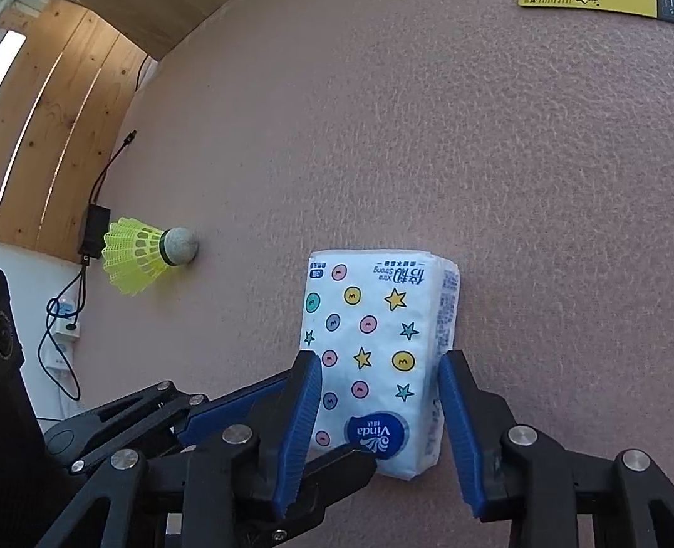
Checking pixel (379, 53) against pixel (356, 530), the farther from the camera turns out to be pixel (379, 53).
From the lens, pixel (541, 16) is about 5.1 in away.
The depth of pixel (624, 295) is 3.8 in.
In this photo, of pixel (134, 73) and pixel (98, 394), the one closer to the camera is pixel (98, 394).
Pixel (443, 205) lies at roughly 5.8 in from the camera.
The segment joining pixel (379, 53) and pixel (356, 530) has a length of 9.5 in.
